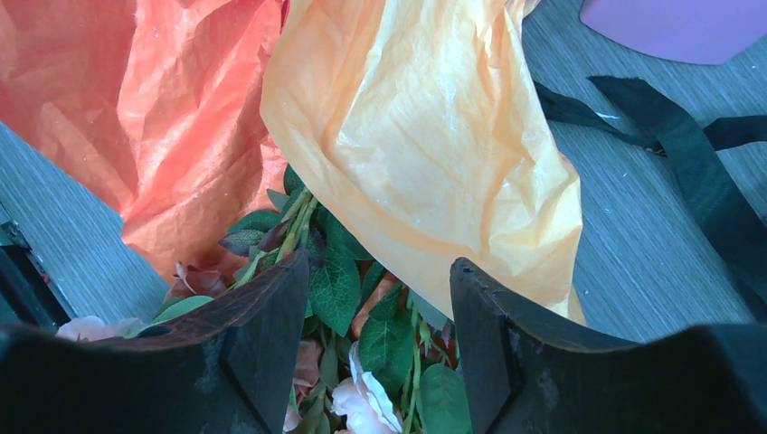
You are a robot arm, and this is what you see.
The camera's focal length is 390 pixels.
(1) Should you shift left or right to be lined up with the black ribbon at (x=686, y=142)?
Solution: right
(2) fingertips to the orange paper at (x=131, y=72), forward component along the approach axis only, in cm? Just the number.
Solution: 14.4
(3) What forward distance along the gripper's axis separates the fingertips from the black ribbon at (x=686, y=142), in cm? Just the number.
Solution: 9.5
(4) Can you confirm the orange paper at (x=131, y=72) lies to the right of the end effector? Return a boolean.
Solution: false
